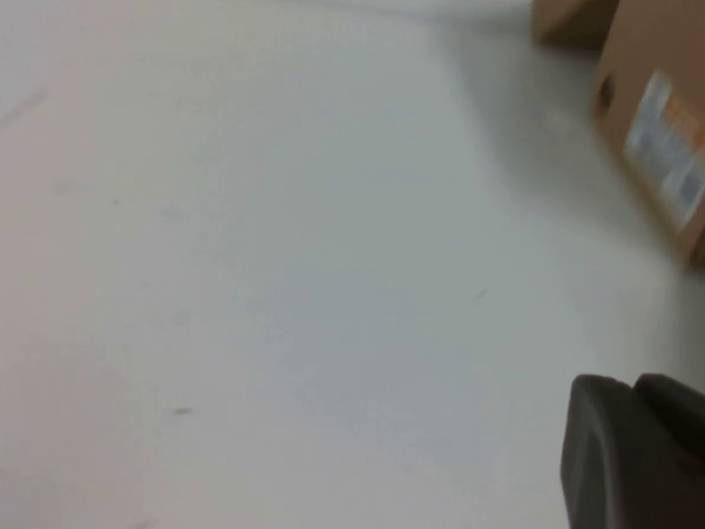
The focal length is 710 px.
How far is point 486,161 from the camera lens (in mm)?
439

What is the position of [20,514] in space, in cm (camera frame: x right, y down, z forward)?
(-11.0, 8.3, 23.5)

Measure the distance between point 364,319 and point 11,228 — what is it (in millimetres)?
168

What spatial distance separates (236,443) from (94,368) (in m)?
0.065

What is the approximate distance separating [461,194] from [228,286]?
6.09 inches

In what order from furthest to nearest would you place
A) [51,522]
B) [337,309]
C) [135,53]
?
[135,53] > [337,309] > [51,522]

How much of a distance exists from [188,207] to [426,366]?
0.482 ft

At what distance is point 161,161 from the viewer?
38.6cm

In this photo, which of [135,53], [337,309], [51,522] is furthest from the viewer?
[135,53]

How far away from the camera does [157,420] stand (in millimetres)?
269

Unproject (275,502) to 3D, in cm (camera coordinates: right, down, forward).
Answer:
(-2.8, 8.5, 25.3)

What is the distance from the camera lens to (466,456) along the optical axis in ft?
0.914

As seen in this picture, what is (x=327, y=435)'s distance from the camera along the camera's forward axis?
27.6 cm

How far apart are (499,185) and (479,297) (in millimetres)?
100

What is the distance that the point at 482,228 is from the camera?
15.37 inches

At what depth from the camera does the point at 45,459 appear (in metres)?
0.251

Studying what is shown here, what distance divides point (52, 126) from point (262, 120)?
0.383 ft

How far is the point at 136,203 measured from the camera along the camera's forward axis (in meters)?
0.357

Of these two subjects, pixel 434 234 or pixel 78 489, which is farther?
pixel 434 234

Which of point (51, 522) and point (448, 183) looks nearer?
point (51, 522)

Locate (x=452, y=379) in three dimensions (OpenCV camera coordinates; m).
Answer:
(0.043, 0.050, 0.307)

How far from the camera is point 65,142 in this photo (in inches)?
15.15
